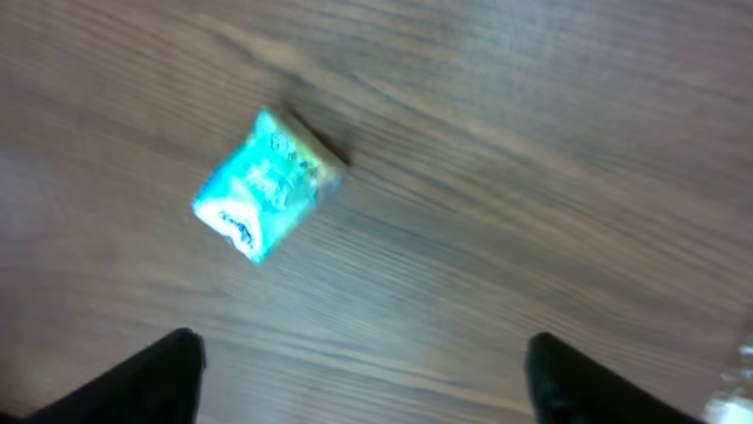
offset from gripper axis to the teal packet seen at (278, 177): left: 4.8 centimetres, up: 0.6 centimetres
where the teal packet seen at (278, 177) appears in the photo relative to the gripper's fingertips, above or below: above
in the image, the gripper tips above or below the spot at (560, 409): above
